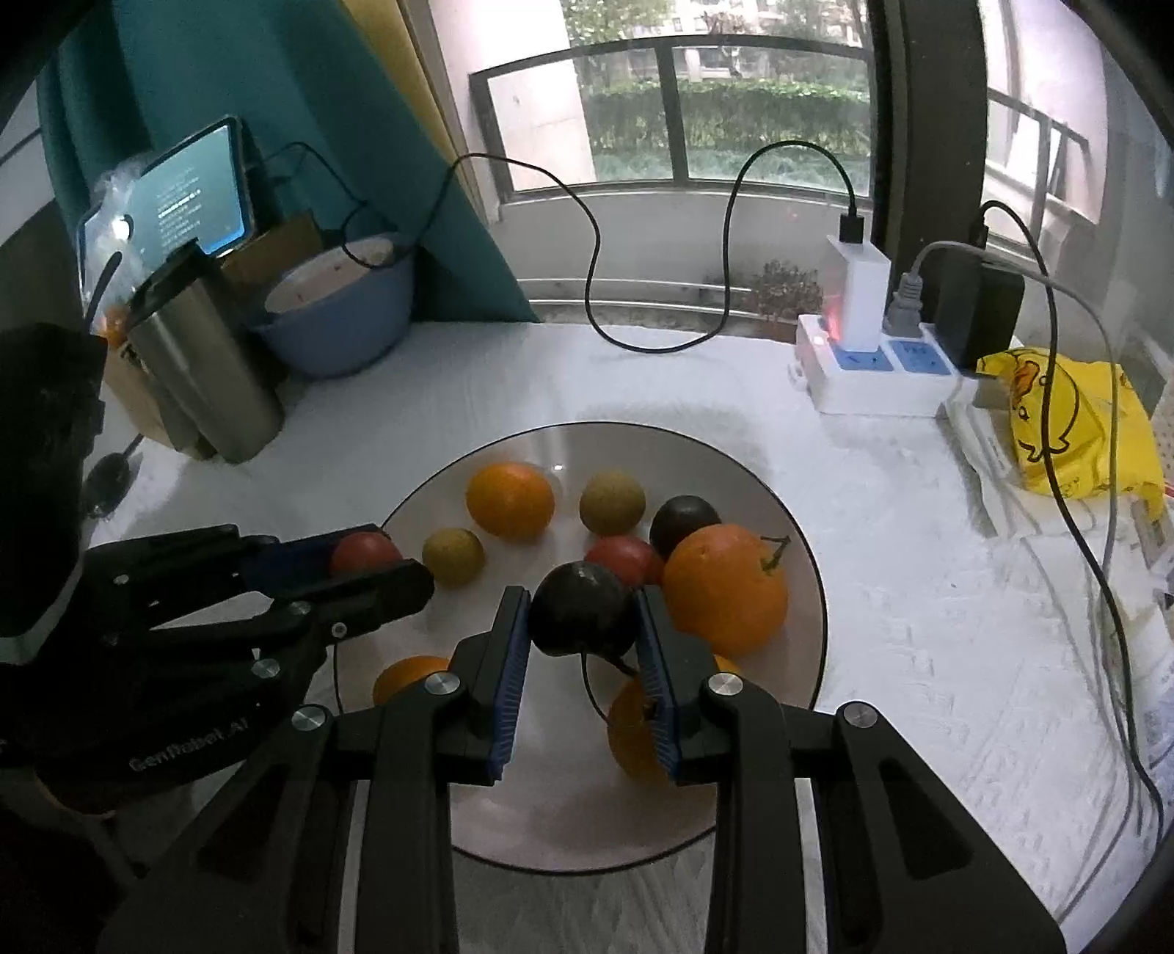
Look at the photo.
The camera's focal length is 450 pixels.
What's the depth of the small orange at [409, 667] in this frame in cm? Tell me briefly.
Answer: 13.3 cm.
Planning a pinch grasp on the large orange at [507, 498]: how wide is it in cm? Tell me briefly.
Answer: I'd estimate 3.7 cm.
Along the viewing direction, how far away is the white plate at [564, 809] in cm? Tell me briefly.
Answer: It's roughly 11.6 cm from the lens.
